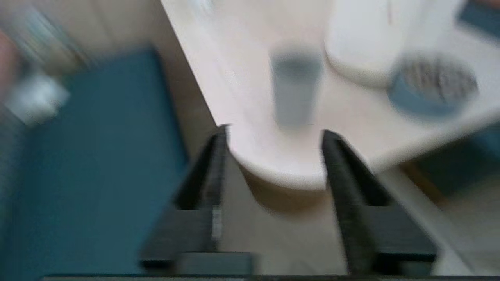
The width across the grey-blue cup located at [295, 63] works out to sixty-two millimetres.
The longest visible dimension of the grey-blue cup located at [295, 63] is one hundred twenty millimetres.
